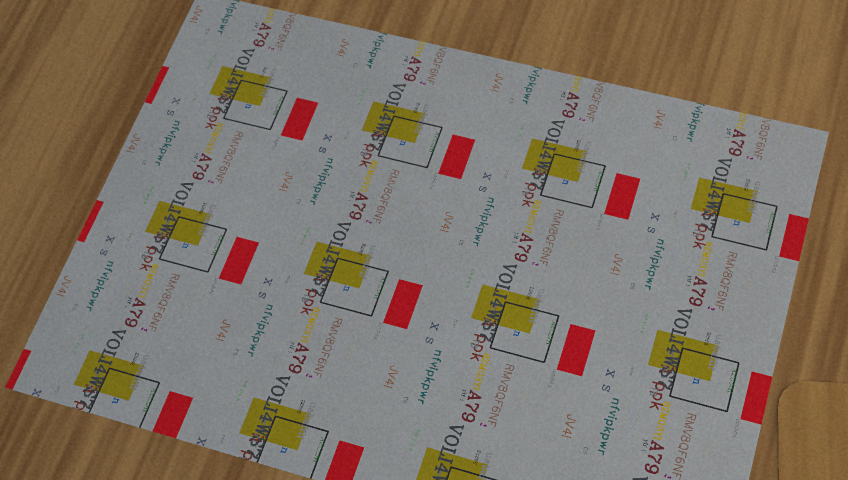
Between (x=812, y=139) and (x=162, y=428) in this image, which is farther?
(x=812, y=139)

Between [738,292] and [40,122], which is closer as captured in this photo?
[738,292]

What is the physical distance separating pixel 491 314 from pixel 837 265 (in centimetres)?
14.3

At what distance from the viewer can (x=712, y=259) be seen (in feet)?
1.895

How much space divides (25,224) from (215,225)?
85 millimetres

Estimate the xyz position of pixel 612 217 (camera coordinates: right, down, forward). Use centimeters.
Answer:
(8.0, -0.9, 59.0)

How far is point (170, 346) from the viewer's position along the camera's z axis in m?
0.578

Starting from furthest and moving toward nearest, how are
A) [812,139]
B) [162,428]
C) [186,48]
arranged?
1. [186,48]
2. [812,139]
3. [162,428]

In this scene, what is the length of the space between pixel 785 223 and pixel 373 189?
17.5 centimetres

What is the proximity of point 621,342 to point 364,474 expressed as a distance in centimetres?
11.6

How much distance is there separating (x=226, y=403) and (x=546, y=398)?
0.422 ft

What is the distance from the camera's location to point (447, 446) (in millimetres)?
549

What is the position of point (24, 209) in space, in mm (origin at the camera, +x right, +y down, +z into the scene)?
(-176, -13, 616)

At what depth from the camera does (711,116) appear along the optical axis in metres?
0.610

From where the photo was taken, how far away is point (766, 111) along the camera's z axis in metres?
0.609

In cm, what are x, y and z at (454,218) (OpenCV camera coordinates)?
(1.3, -0.9, 59.6)

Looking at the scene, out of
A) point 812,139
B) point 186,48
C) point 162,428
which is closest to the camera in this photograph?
point 162,428

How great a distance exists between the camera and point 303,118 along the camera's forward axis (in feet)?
2.054

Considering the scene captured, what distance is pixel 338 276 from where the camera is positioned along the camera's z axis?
588mm

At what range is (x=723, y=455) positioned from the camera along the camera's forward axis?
0.538 metres

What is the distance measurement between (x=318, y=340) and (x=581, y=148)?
14.2cm

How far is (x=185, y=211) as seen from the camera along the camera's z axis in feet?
1.996
